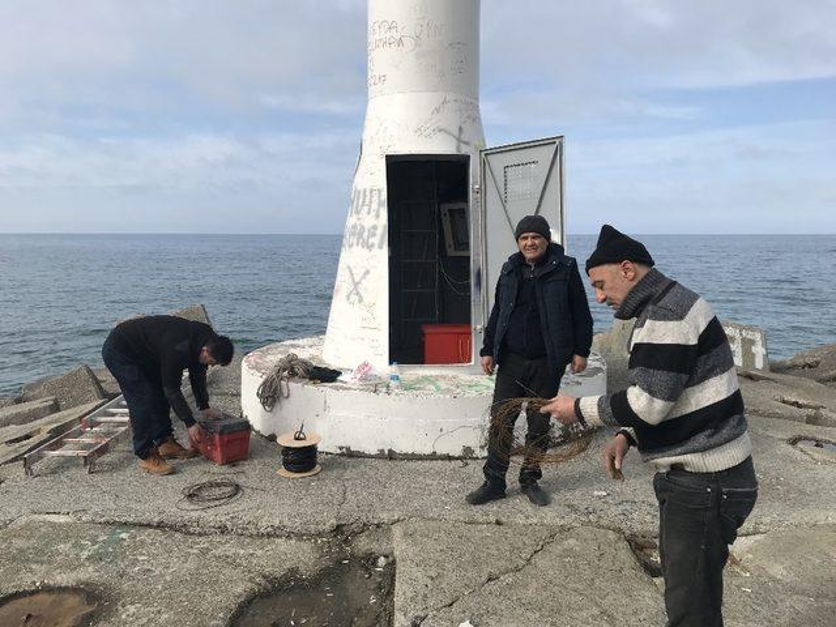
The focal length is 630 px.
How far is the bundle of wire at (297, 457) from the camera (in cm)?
565.6
